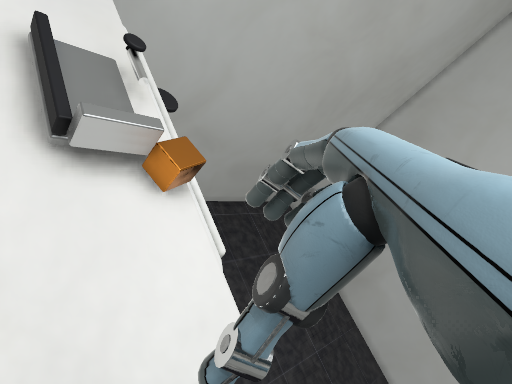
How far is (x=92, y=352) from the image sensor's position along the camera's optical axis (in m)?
0.266

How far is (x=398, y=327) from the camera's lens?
190.5 cm

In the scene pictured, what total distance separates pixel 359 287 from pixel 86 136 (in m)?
2.061

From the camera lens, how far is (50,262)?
288mm

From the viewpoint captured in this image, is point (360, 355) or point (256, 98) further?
point (360, 355)

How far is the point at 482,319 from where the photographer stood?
5.3 centimetres

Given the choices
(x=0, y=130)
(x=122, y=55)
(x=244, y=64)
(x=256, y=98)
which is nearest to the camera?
(x=0, y=130)

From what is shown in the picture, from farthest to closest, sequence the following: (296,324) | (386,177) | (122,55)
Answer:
(122,55), (296,324), (386,177)

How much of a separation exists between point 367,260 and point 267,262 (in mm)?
42

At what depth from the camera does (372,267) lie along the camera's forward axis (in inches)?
79.58

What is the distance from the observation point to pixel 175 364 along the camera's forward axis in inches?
11.93

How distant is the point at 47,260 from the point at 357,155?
29.6cm

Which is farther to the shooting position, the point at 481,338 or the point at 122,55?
the point at 122,55

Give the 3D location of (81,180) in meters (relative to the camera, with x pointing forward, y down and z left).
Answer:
(0.359, -0.013, 0.200)

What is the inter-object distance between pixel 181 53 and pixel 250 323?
1.009 meters

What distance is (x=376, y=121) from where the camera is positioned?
1.968 metres

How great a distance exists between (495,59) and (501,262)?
208.9cm

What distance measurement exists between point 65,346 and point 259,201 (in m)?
0.200

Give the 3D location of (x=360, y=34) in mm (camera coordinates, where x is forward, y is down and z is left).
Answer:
(1252, -630, -418)

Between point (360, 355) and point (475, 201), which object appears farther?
point (360, 355)

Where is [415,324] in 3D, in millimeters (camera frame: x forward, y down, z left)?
(1841, 779, -938)

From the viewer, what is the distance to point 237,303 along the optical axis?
157.2 centimetres

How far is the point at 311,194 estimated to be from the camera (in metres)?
0.242
